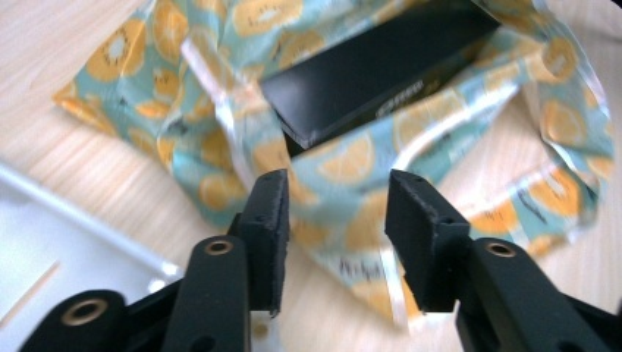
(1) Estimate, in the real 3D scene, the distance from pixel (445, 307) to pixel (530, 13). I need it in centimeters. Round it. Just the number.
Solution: 26
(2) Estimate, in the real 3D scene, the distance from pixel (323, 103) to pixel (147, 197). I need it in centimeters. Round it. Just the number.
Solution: 12
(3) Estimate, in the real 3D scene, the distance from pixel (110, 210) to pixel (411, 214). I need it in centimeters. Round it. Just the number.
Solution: 18
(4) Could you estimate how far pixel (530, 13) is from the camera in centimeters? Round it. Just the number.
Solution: 24
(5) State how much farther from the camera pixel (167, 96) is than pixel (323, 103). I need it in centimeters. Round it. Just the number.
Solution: 3
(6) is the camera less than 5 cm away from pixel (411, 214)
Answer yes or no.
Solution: No
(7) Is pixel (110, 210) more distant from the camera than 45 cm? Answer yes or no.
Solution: No
